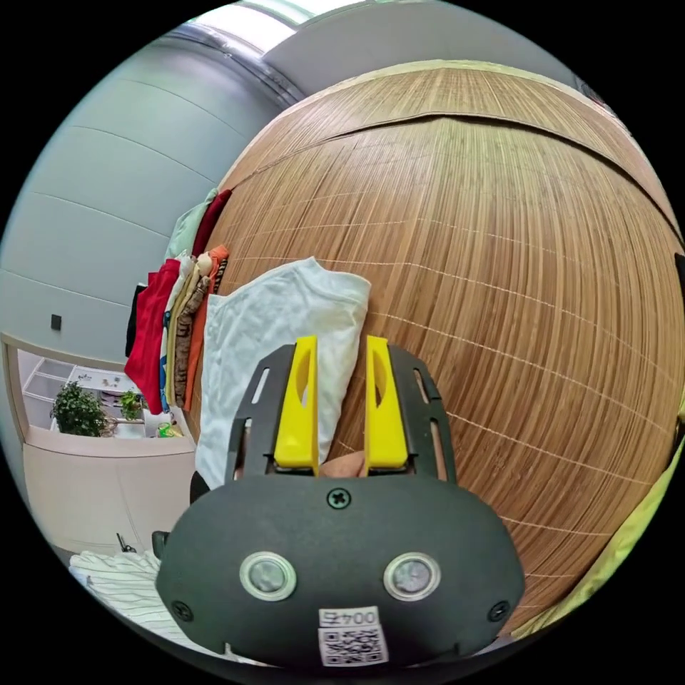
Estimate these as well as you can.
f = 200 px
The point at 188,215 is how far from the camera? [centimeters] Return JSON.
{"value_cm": 57.0}
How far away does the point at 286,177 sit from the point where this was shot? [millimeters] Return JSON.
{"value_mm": 339}
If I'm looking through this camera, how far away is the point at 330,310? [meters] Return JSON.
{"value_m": 0.195}
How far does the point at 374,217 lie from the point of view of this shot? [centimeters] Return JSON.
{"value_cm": 20.6}
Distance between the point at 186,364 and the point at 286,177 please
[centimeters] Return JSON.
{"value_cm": 48.4}
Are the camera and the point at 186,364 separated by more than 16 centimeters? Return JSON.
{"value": true}
